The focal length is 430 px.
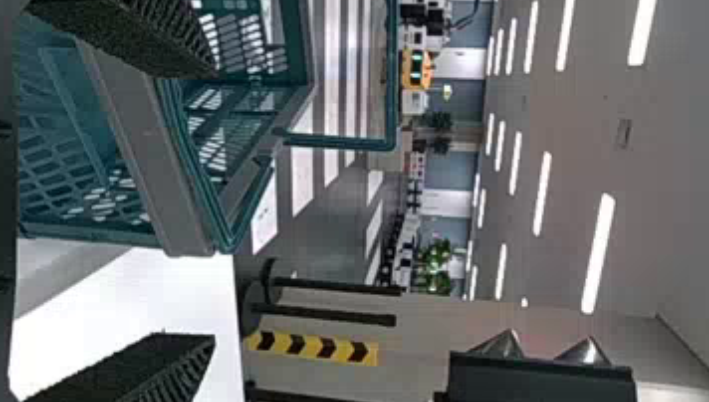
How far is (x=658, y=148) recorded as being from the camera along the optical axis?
10.103 feet

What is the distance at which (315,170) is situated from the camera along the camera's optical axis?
3.825 meters

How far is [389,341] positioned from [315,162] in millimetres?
1777

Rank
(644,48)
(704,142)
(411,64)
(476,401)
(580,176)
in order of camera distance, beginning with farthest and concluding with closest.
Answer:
(411,64) → (580,176) → (644,48) → (704,142) → (476,401)

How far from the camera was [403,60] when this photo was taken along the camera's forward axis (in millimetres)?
6657

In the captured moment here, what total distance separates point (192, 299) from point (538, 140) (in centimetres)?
700.4

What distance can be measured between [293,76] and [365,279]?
23.020ft

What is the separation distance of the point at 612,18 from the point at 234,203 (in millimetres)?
4982

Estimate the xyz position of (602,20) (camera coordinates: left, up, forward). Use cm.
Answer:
(-262.2, 191.1, 441.0)

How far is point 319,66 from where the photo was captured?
3.721 metres

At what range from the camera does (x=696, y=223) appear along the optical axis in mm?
2554

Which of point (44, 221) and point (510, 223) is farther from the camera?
point (510, 223)

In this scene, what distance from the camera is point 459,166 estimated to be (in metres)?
13.206

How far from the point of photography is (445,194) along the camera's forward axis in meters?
13.436

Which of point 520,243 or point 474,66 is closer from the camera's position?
point 520,243

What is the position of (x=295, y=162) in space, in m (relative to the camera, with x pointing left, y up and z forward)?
(0.436, 0.291, 3.281)

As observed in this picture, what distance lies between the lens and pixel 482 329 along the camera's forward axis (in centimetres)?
275.7

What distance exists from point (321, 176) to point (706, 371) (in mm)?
3116

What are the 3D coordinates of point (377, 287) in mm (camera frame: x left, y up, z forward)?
(-154, -573, 2848)

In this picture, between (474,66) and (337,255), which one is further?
(474,66)

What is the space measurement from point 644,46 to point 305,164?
2.945 m

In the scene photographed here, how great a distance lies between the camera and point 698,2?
2.725 m

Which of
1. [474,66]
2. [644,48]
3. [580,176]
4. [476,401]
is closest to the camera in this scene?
[476,401]
